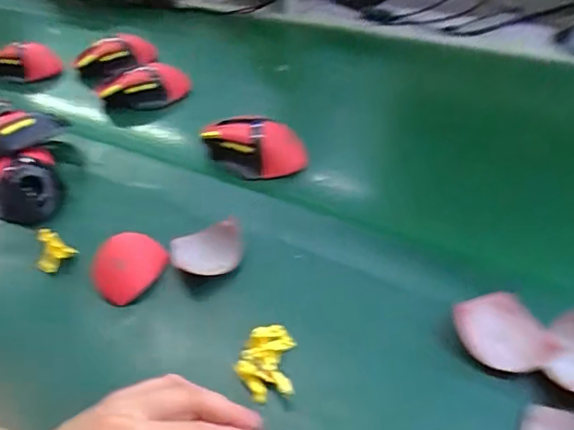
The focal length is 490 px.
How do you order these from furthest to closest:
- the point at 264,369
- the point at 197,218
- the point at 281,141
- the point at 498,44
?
the point at 498,44
the point at 281,141
the point at 197,218
the point at 264,369

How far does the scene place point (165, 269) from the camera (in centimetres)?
40.4

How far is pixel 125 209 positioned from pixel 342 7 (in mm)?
528

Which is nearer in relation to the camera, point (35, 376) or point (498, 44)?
point (35, 376)

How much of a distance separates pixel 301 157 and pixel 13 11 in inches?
34.39

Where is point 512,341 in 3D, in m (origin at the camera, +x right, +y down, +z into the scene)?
(0.153, 0.086, 0.345)

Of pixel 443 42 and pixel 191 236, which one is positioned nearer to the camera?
pixel 191 236

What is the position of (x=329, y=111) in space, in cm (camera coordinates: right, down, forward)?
(6.9, -16.9, 80.1)

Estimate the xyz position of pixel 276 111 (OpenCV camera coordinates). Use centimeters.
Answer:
(-1.7, -16.3, 76.9)

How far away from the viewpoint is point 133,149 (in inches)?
22.47

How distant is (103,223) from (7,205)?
118mm

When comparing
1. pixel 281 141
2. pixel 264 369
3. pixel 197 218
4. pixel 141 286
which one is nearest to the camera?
pixel 264 369

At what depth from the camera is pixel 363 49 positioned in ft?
2.289

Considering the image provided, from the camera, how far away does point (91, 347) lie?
0.411m

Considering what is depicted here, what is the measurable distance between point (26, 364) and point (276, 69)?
19.63 inches

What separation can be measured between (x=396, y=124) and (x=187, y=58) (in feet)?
1.306

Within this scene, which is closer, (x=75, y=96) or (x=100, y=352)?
(x=100, y=352)

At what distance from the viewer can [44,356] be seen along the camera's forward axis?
41.6 cm

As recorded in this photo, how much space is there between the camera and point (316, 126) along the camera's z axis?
83.5 cm

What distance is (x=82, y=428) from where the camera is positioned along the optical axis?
26.4 cm

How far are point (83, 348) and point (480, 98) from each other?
64.1cm

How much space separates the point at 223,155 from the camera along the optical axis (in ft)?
1.739

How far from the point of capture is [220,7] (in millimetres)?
912
